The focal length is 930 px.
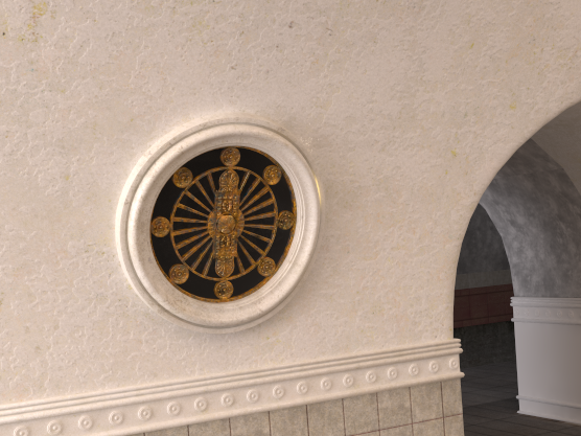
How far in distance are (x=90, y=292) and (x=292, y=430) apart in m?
1.46

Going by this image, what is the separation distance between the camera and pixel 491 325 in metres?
16.6

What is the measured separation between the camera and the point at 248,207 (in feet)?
18.6

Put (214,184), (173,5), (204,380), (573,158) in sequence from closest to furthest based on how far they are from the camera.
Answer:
(173,5)
(204,380)
(214,184)
(573,158)

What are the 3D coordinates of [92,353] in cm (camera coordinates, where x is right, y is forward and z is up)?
(-104, 495, -72)

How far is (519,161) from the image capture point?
8.59 metres

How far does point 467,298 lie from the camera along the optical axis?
639 inches

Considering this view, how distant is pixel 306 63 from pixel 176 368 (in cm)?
181

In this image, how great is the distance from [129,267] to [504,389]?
7.24 m

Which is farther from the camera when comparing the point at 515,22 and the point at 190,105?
the point at 515,22

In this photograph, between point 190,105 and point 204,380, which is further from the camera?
point 204,380

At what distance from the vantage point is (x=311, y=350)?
18.2 feet

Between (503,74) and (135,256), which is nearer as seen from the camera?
(135,256)

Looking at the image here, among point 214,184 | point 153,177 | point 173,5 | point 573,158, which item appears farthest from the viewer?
point 573,158

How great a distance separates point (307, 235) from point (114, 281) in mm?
1128

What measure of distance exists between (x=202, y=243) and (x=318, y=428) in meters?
1.36

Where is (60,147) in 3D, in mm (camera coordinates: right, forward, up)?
(-1118, 4661, 336)

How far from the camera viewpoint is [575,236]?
28.4ft

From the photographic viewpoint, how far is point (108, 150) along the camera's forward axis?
4.77m

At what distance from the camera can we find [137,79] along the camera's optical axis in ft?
15.3

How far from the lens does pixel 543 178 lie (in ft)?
28.2

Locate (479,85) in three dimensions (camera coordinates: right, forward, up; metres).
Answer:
(1.14, 5.61, 0.80)

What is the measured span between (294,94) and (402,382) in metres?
1.98
